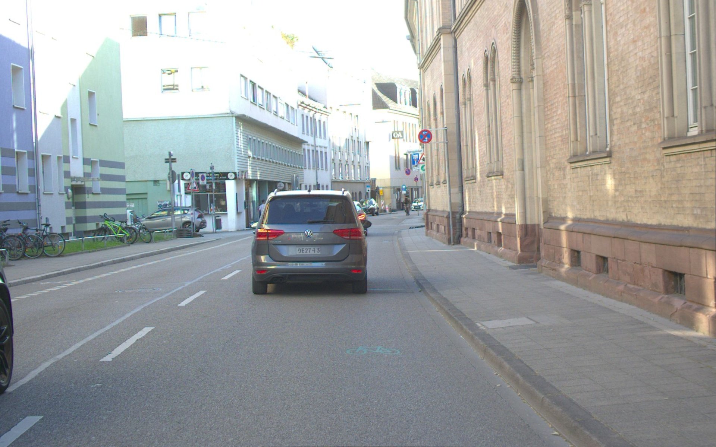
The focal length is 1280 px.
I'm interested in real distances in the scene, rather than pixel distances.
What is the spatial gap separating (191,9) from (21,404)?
2445 inches

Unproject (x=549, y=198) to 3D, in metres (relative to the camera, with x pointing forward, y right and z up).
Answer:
(23.51, 3.57, 0.37)

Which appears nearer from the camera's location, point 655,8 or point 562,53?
point 655,8

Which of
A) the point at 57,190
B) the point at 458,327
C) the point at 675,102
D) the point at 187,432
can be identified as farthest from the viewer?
the point at 57,190

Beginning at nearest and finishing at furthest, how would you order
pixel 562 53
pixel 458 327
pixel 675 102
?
pixel 675 102
pixel 458 327
pixel 562 53

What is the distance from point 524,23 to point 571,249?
5732 millimetres

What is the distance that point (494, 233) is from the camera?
29.9 metres

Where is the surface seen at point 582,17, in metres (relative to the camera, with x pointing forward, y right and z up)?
(18.19, 3.23, 2.85)

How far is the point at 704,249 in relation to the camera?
38.3 ft

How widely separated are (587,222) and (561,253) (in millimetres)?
2123

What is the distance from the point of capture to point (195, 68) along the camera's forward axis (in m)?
70.0

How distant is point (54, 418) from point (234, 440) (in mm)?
1565

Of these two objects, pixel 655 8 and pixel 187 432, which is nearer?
pixel 187 432

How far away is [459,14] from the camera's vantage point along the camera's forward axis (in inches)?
1393

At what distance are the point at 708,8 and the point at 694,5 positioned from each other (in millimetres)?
1302

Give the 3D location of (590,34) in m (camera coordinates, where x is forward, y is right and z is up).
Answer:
(18.19, 3.35, 2.61)

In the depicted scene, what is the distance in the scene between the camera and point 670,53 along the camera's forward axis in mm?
13037

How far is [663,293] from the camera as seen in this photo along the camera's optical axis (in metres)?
13.6

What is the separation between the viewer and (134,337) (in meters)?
13.8

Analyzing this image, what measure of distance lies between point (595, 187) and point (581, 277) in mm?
1418

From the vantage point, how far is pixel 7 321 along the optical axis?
994 centimetres

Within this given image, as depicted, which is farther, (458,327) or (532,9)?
(532,9)

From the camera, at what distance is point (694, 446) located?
7021mm
